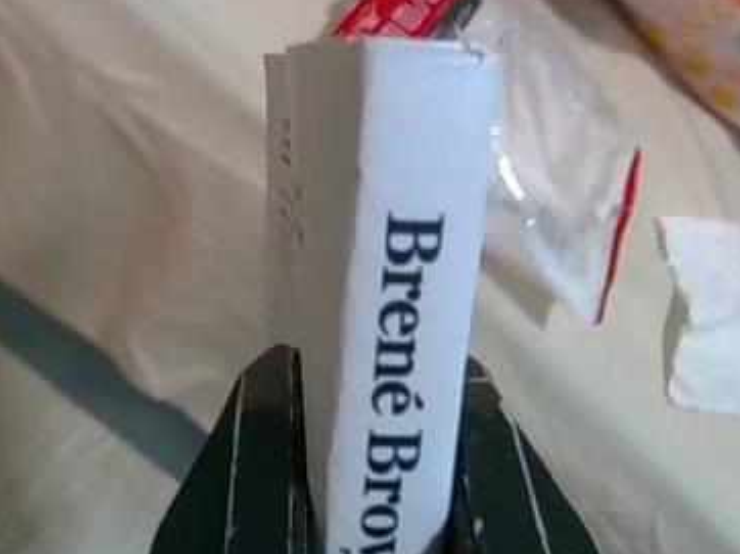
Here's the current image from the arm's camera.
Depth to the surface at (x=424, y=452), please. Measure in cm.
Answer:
Approx. 7 centimeters
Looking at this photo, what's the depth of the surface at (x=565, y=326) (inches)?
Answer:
Approx. 14 inches
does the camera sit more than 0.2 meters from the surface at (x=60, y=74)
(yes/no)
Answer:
Yes
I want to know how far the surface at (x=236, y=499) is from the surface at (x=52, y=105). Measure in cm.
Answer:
Approx. 35 centimeters
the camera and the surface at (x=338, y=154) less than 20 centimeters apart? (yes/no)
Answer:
Yes
